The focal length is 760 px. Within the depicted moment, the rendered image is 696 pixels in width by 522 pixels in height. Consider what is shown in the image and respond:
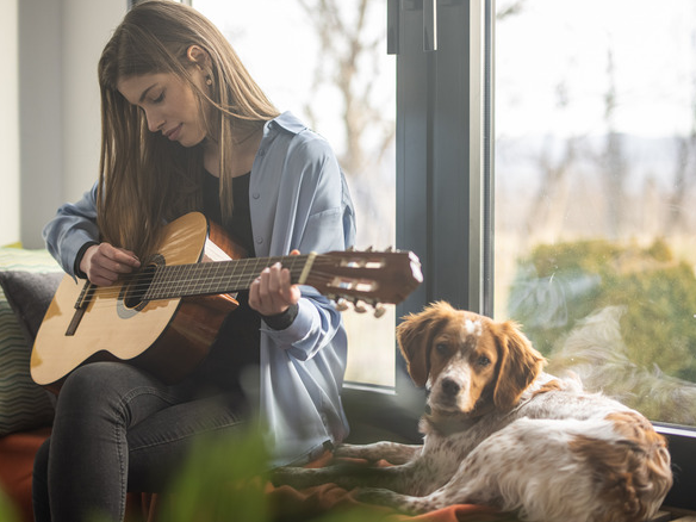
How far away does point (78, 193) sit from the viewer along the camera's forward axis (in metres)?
2.30

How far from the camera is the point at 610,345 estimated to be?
1311 millimetres

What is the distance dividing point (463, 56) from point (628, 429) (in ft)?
2.51

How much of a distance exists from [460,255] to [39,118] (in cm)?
148

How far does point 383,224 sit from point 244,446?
136cm

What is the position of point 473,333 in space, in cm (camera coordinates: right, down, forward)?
(20, 12, 124)

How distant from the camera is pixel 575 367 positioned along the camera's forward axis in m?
1.35

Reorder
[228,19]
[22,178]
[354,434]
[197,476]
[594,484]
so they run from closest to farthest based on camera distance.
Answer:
1. [197,476]
2. [594,484]
3. [354,434]
4. [228,19]
5. [22,178]

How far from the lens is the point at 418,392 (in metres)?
1.52

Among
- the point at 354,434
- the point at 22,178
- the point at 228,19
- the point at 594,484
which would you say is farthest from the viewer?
the point at 22,178

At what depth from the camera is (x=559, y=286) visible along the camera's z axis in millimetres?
1378

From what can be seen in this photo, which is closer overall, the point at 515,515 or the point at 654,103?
the point at 515,515

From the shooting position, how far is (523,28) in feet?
4.71

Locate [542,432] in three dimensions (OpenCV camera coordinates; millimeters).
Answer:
(275, 242, 1092)

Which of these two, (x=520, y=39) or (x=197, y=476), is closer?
(x=197, y=476)

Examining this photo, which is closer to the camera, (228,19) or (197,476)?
(197,476)

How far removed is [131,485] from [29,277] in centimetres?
67

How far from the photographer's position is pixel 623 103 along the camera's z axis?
131cm

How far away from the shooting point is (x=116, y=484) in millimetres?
1127

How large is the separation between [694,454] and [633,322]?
0.73ft

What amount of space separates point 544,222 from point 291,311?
0.52 meters

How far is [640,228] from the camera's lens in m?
1.29

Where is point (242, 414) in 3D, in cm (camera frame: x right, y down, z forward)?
(-19, 27, 133)
